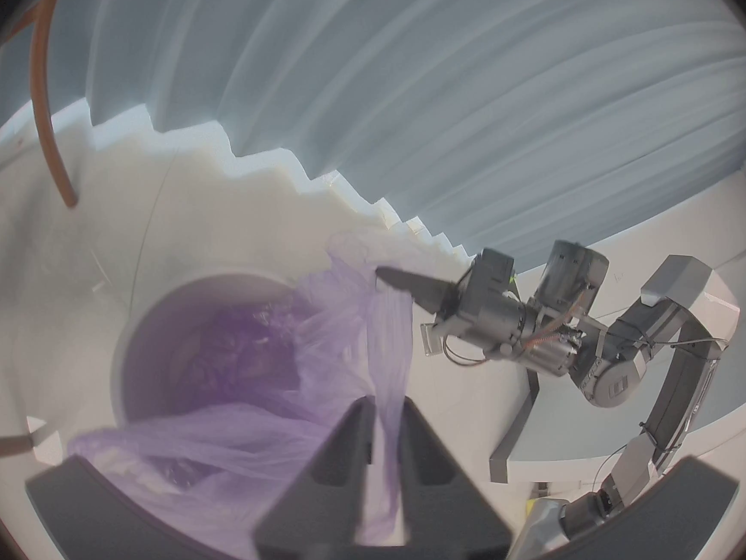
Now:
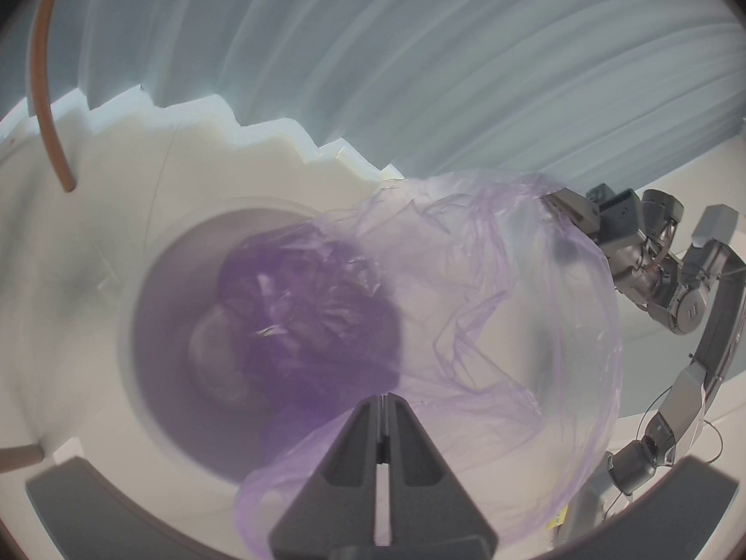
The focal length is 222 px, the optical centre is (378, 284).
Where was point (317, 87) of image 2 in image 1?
[313, 123]
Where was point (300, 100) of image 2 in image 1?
[297, 133]
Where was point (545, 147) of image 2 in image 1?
[538, 188]
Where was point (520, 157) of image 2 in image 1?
[512, 197]
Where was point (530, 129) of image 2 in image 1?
[523, 170]
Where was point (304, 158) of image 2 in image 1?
[297, 188]
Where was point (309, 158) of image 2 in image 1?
[302, 189]
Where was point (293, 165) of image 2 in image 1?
[285, 197]
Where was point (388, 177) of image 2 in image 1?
[379, 212]
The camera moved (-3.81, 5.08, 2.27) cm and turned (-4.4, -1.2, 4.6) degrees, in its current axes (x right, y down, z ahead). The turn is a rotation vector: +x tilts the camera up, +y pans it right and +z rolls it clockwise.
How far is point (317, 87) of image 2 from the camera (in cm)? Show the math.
Match in image 1: (313, 123)
Lens distortion: too large to triangulate
Depth by eye ≈ 41.9 cm
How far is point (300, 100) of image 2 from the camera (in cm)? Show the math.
Match in image 1: (297, 133)
Lens distortion: too large to triangulate
Depth by eye ≈ 44.9 cm
